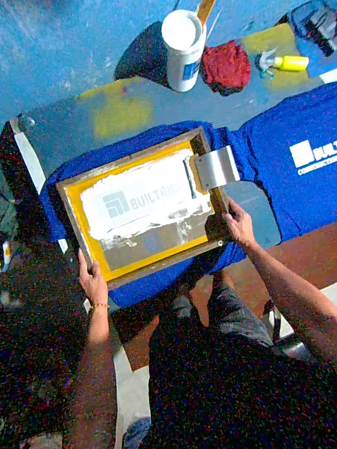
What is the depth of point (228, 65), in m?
0.66
